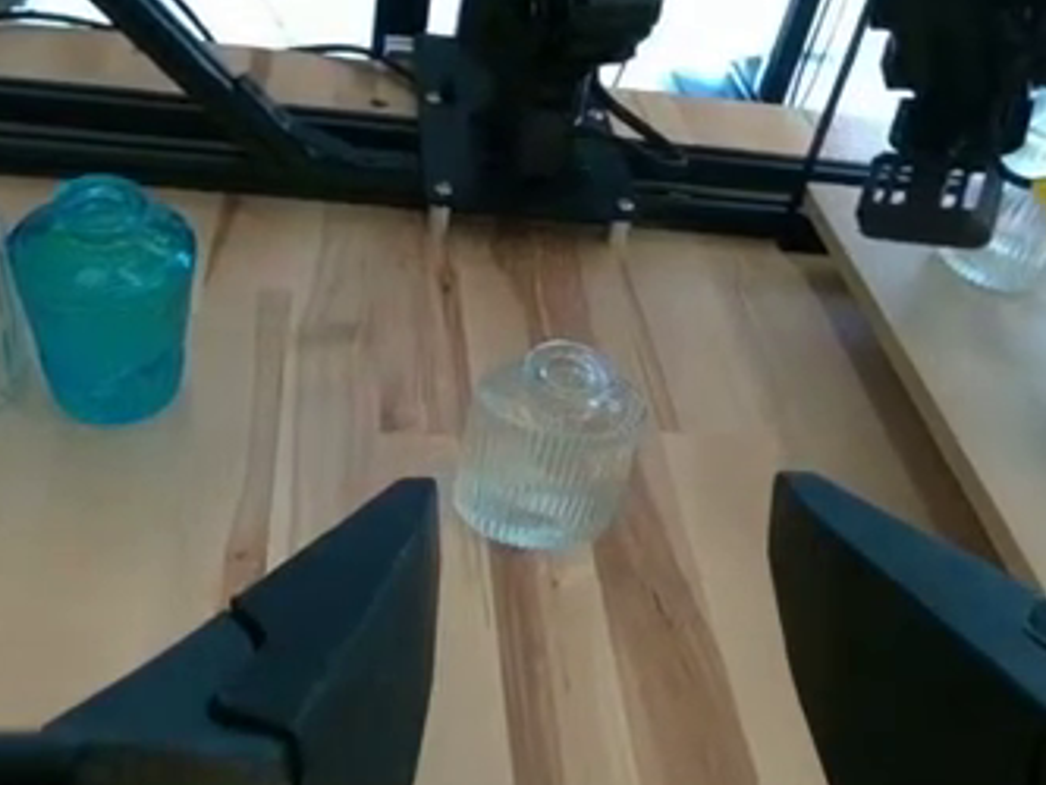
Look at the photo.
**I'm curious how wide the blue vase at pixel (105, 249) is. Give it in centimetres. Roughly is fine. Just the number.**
6

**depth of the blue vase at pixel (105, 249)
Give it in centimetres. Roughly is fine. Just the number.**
39

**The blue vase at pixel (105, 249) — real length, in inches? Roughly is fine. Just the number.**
4

